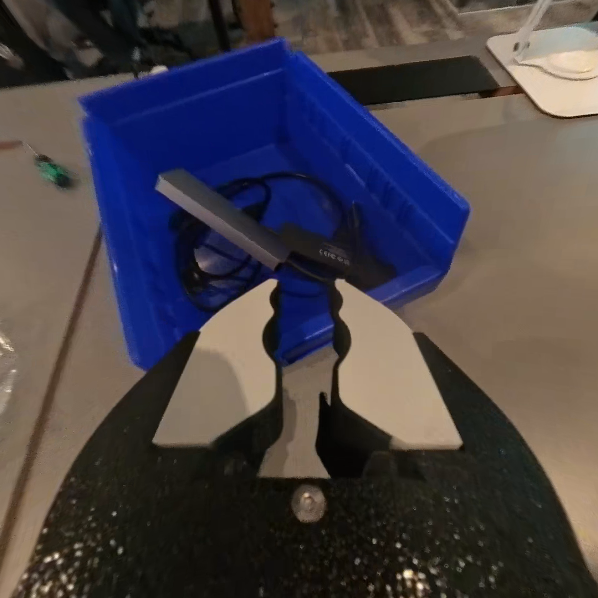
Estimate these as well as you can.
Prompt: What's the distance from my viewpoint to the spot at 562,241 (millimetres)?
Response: Around 279 millimetres.

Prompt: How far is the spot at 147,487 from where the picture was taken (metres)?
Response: Around 0.055 metres.

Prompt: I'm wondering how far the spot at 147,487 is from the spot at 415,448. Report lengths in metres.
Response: Around 0.055 metres.

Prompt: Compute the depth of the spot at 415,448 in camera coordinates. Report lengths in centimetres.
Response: Around 6.1 centimetres.

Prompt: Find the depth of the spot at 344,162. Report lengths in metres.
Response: Around 0.278 metres.

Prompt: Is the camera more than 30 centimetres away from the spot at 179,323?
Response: Nope.

